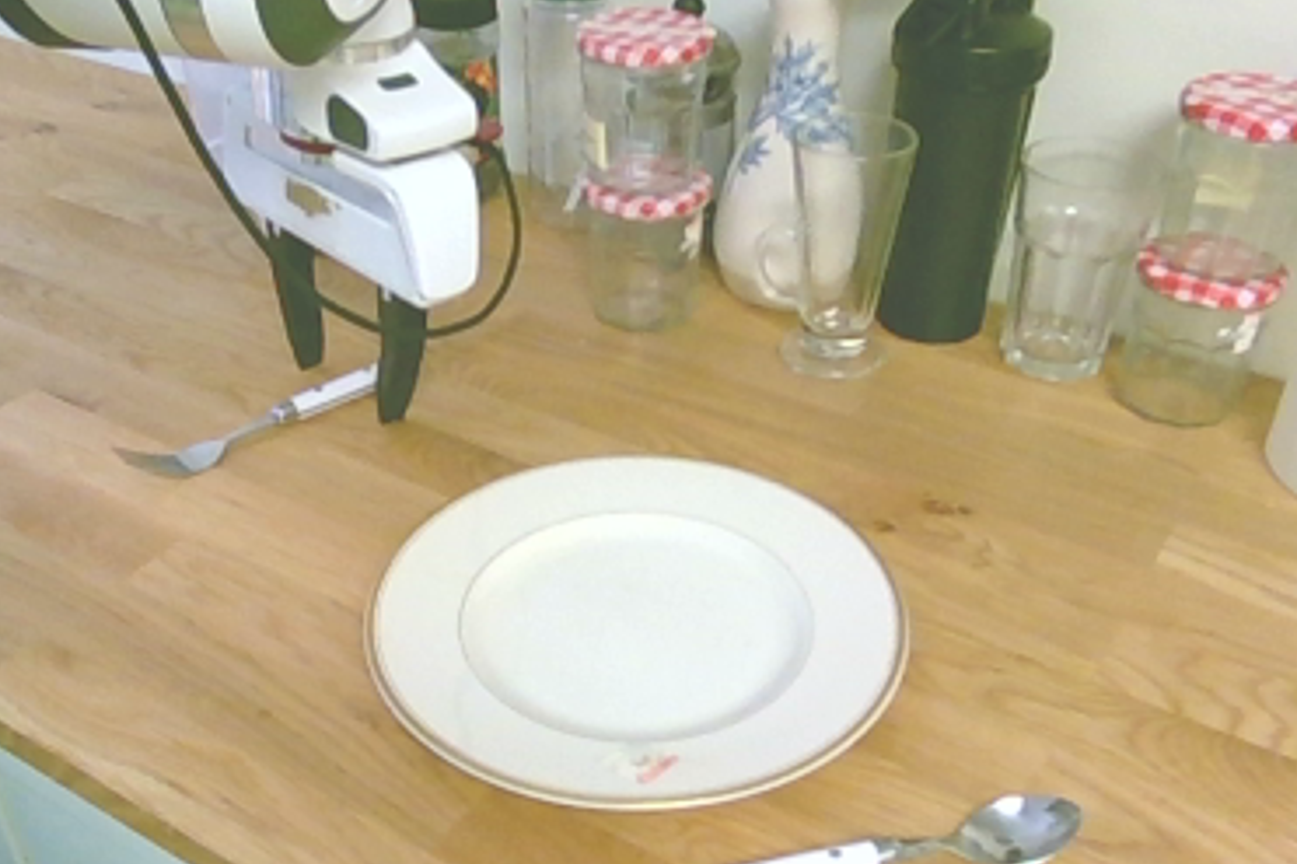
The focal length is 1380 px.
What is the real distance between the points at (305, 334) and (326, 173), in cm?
12.9
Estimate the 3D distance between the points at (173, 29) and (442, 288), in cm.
18.1
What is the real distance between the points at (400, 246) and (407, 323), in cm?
6.1
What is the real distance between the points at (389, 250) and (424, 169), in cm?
5.2
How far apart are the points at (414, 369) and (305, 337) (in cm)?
9.5
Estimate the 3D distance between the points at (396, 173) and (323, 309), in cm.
18.3
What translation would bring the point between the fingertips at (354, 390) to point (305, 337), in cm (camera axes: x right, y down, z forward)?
-3.1, -3.3, 0.6
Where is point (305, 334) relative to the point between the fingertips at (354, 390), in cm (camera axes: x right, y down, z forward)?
-3.1, -3.5, 0.4
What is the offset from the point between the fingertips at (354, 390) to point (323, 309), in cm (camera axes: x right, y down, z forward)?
-2.0, -5.0, 0.5
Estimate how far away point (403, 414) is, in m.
0.820
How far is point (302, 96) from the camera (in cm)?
69.4
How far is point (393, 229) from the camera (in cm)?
71.9
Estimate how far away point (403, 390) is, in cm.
80.6
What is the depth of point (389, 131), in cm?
67.3
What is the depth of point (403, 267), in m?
0.725
